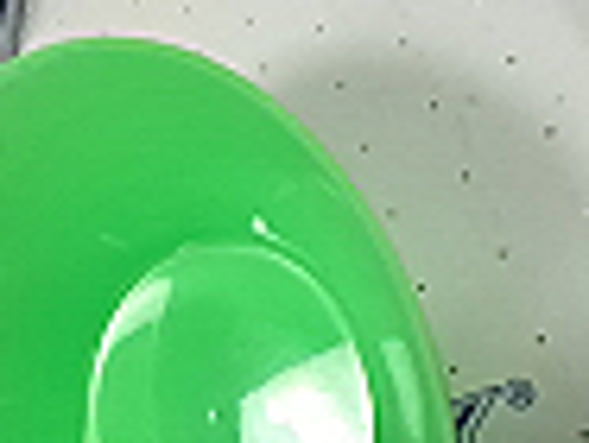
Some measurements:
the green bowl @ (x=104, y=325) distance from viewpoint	19.6 centimeters.
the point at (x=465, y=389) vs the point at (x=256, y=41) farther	The point at (x=256, y=41).
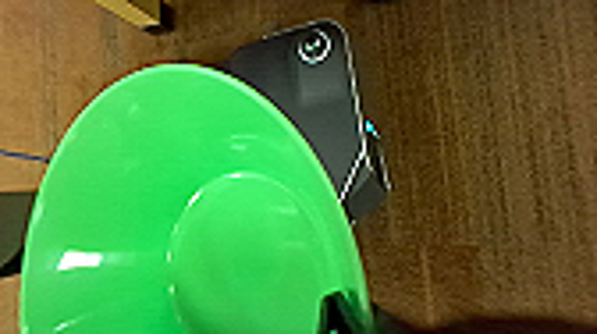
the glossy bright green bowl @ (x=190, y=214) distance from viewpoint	19.0 centimeters.
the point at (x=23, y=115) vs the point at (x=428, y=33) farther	The point at (x=23, y=115).
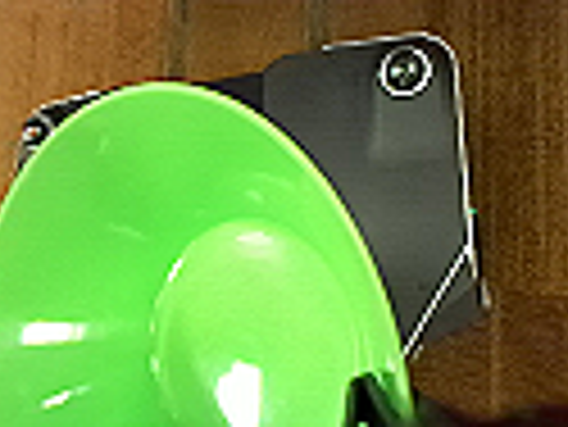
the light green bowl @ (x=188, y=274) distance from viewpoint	18.8 centimeters.
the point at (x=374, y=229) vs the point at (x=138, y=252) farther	The point at (x=374, y=229).
